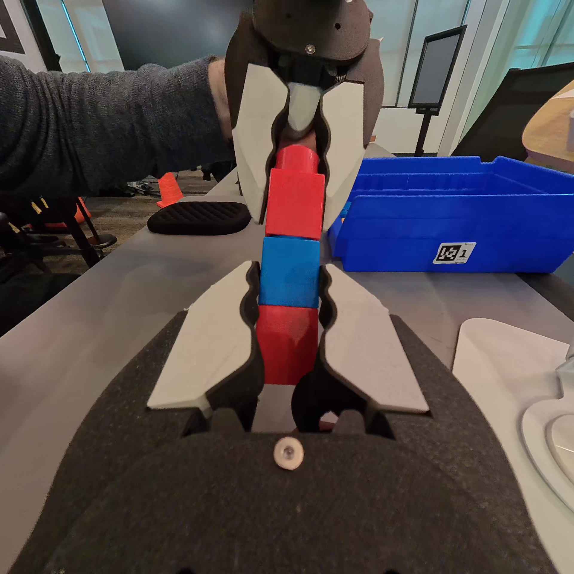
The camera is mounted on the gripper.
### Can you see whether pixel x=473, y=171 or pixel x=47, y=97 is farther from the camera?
The farther one is pixel x=473, y=171.

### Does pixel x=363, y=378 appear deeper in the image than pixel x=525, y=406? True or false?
false

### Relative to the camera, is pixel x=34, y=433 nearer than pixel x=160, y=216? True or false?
true

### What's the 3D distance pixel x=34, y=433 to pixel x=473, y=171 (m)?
I get 0.630 m.

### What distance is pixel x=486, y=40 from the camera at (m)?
It's roughly 3.377 m from the lens.

